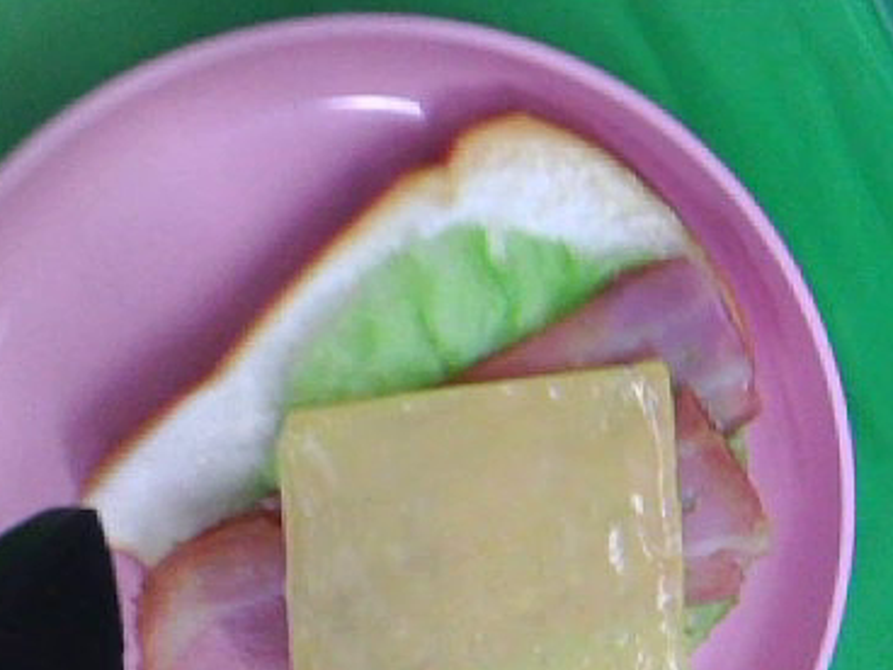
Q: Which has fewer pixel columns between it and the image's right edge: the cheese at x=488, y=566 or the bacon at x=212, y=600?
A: the cheese
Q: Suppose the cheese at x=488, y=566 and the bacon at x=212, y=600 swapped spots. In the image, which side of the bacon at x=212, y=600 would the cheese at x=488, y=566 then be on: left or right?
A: left
